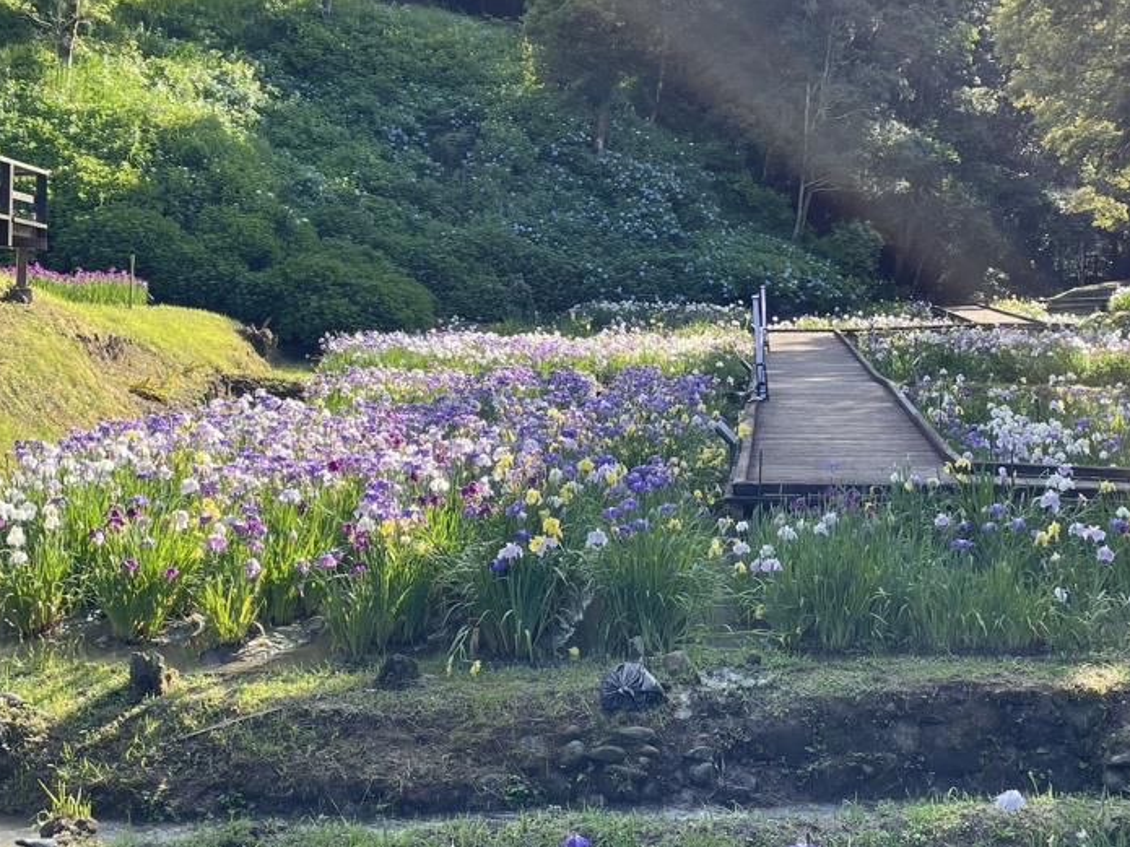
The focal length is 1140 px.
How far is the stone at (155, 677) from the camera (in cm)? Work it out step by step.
Opposite edges: (150, 650), (150, 698)
Physical size ≈ 18.3 cm
Apparent size = 698 - 650 = 48 px
Distance = focal length * physical size / apparent size = 1140 * 18.3 / 48 = 434.6 cm
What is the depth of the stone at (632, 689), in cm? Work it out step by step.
Opposite edges: (600, 692), (665, 692)
Physical size ≈ 23.9 cm
Apparent size = 665 - 600 = 65 px
Distance = focal length * physical size / apparent size = 1140 * 23.9 / 65 = 419.2 cm
